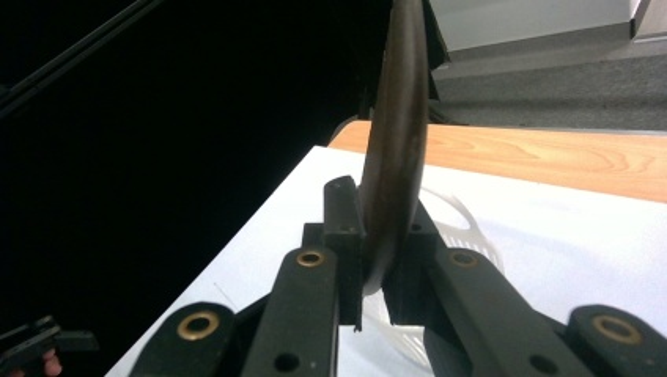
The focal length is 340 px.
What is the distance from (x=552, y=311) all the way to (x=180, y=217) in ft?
3.843

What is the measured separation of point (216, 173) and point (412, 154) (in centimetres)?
126.6

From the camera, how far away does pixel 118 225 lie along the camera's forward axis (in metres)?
1.082

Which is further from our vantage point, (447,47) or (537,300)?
(447,47)

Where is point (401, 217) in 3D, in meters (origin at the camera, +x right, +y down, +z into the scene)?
(0.014, 0.006, 0.071)

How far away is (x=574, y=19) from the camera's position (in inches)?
55.01

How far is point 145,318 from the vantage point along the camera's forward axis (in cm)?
119.4

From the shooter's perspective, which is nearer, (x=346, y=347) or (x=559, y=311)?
(x=559, y=311)

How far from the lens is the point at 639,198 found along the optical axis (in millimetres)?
309

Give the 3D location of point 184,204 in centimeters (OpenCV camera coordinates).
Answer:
(-52.1, 6.0, 120.2)

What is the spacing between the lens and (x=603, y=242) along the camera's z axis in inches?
11.14

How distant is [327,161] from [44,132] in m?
0.845

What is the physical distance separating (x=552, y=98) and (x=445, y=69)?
2.106ft

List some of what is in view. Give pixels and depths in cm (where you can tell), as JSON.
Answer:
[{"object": "basket", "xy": [463, 231]}, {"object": "brush", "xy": [397, 142], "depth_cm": 6.6}, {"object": "wooden strip", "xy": [537, 153], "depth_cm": 40.2}]

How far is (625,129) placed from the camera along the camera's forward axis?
3.469ft

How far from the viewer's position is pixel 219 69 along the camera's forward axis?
3.903 feet

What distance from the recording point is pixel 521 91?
1400 millimetres

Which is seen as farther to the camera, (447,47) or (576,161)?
(447,47)
